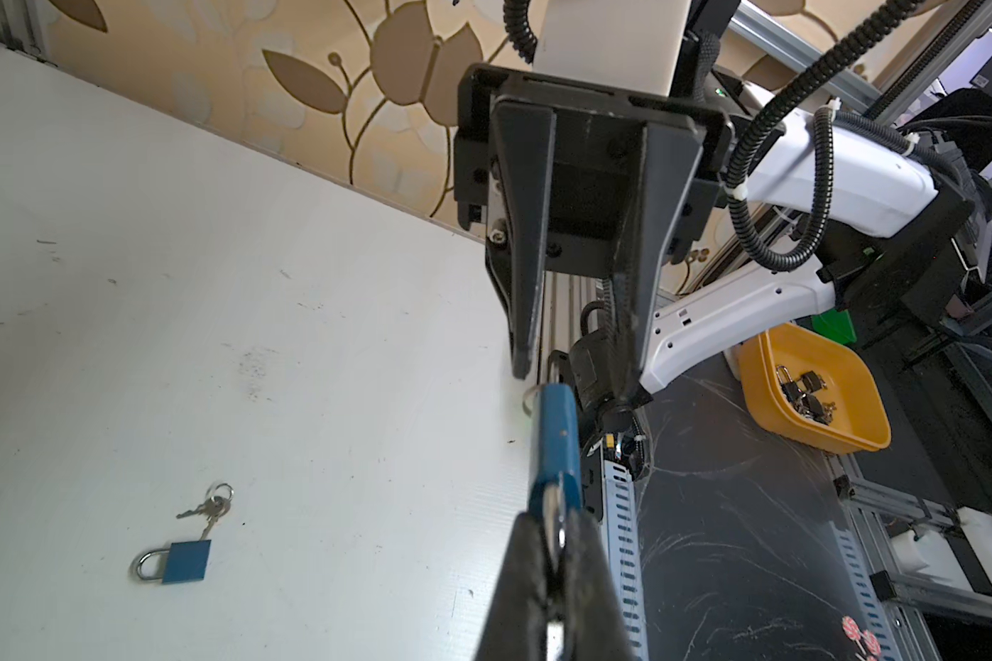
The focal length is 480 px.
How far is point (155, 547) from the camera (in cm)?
34.7
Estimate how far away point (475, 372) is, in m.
0.57
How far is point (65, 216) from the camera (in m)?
0.47
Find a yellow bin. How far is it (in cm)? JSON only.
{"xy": [788, 345], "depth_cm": 79.9}
